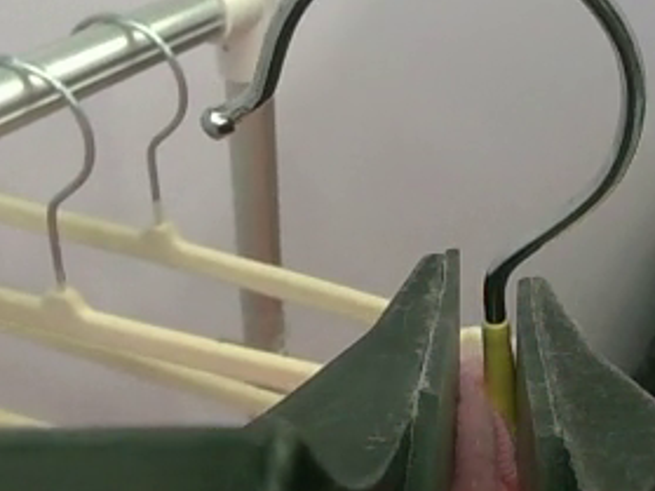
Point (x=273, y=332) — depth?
I'd estimate 0.464 meters.
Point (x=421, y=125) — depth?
I'd estimate 0.650 meters.
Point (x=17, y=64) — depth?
I'd estimate 0.286 meters.
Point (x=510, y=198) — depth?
I'd estimate 0.722 meters.
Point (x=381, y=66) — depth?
I'd estimate 0.613 meters.
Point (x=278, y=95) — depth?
I'd estimate 0.586 meters.
